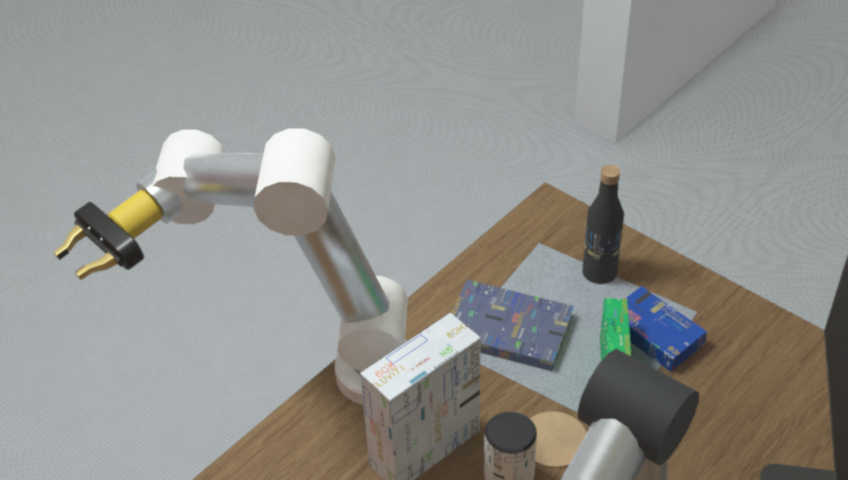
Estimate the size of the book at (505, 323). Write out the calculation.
True size ~ 18.8 cm
Edge pixels: (453, 310), (563, 339)
Size in pixels = sqrt((563 - 453)**2 + (339 - 310)**2) = 114 px
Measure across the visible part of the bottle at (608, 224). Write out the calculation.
True size ~ 5.7 cm
Edge pixels: (587, 222), (622, 226)
Size in pixels = sqrt((622 - 587)**2 + (226 - 222)**2) = 35 px
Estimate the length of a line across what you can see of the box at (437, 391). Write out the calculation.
True size ~ 19.5 cm
Edge pixels: (367, 439), (479, 364)
Size in pixels = sqrt((479 - 367)**2 + (439 - 364)**2) = 135 px
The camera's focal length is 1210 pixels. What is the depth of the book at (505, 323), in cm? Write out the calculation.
Distance from the camera = focal length * true size / size in pixels = 1210 * 18.8 / 114 = 199.5 cm
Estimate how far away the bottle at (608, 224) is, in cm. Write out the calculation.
Distance from the camera = focal length * true size / size in pixels = 1210 * 5.7 / 35 = 197.1 cm
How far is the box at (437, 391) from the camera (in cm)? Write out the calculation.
Distance from the camera = focal length * true size / size in pixels = 1210 * 19.5 / 135 = 174.8 cm
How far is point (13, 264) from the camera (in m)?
3.076
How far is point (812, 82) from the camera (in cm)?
353.1
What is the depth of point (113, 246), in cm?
177.3
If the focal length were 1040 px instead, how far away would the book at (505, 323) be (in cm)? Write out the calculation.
Distance from the camera = focal length * true size / size in pixels = 1040 * 18.8 / 114 = 171.5 cm
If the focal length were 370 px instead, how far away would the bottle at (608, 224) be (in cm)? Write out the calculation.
Distance from the camera = focal length * true size / size in pixels = 370 * 5.7 / 35 = 60.3 cm
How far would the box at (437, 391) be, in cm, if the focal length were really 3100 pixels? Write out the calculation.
Distance from the camera = focal length * true size / size in pixels = 3100 * 19.5 / 135 = 447.8 cm
